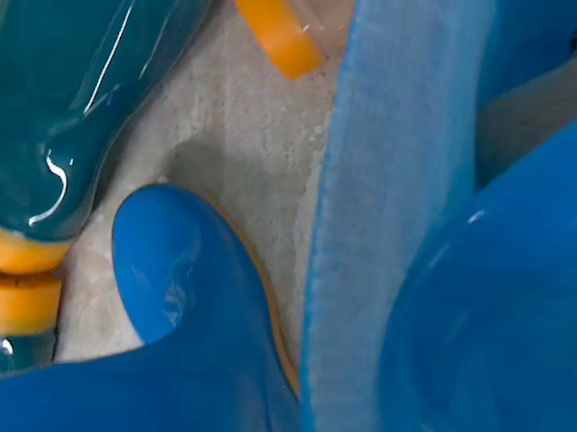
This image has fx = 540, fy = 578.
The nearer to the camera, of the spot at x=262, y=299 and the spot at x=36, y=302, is the spot at x=262, y=299.
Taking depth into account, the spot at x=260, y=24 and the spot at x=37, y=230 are 0.20 metres apart.
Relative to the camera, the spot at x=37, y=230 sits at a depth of 0.42 metres.
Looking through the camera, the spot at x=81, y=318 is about 0.46 metres away.
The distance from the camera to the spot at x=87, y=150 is 0.41 metres.
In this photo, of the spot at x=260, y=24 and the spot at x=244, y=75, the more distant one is the spot at x=244, y=75.
